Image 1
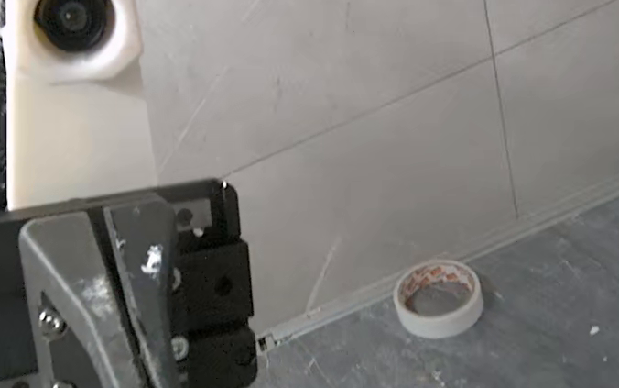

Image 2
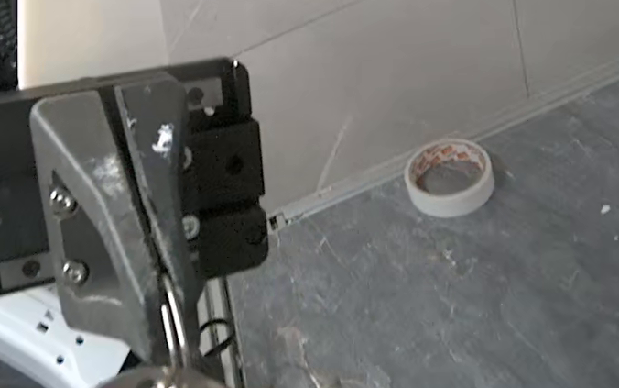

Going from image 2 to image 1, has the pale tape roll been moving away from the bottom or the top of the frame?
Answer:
the top
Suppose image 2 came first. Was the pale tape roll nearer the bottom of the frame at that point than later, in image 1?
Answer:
no
